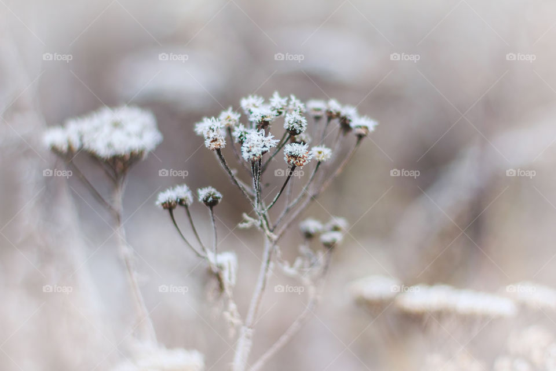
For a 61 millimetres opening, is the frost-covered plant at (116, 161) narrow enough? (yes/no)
yes
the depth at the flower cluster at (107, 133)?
From the lens, the flower cluster at (107, 133) is about 153 millimetres away.
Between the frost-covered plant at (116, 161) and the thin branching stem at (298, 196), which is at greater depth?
Of the frost-covered plant at (116, 161) and the thin branching stem at (298, 196), the camera is farther from the frost-covered plant.
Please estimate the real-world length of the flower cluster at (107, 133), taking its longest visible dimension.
The maximum extent of the flower cluster at (107, 133) is roughly 45 millimetres.
